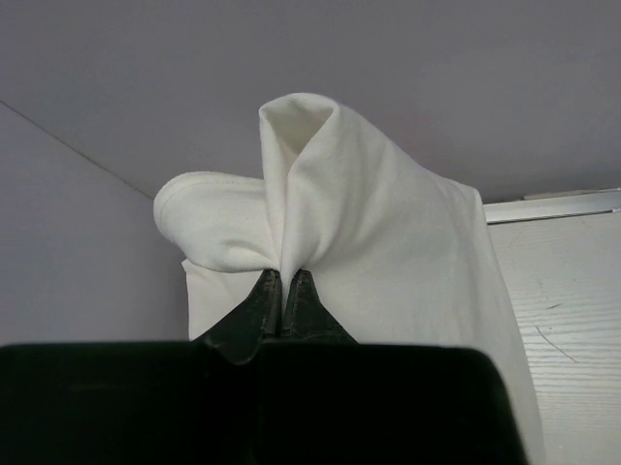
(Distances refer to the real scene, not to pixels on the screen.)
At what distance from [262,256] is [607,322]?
0.323 m

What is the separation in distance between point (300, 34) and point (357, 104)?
0.223 ft

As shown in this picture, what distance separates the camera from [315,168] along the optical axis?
0.461 feet

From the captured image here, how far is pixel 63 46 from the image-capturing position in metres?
0.218

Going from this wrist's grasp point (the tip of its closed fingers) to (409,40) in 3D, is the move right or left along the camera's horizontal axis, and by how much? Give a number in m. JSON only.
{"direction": "right", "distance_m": 0.064}

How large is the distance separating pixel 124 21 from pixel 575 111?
292 millimetres

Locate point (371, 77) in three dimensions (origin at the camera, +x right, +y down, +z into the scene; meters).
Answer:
(0.042, -0.099, 0.237)

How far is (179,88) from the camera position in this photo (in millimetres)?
249

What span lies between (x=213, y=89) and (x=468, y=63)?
0.519 ft

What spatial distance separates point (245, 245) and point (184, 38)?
142 mm

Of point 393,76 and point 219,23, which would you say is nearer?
point 219,23

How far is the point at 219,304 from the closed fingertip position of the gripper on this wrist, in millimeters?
233

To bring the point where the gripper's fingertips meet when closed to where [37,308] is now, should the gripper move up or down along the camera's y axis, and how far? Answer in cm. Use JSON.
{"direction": "down", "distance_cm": 3.7}

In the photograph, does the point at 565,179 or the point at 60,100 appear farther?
the point at 565,179

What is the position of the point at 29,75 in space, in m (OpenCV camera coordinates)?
(-0.174, -0.103, 0.239)

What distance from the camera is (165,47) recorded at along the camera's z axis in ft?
0.714

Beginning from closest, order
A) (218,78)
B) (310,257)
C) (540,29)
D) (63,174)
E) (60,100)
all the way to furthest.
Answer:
(310,257) → (540,29) → (218,78) → (60,100) → (63,174)

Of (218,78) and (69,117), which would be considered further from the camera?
(69,117)

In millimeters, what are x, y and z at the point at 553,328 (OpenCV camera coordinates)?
(213, 79, 321)

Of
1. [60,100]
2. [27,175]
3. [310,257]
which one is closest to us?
[310,257]

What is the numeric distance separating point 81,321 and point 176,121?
18.5cm

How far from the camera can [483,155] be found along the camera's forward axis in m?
0.314

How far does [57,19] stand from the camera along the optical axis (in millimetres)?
201

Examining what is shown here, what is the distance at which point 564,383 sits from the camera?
306mm

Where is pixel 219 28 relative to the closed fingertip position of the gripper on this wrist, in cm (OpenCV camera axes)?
(-4.0, -12.9, 5.5)

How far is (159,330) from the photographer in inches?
16.03

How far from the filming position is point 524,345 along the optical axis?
321 mm
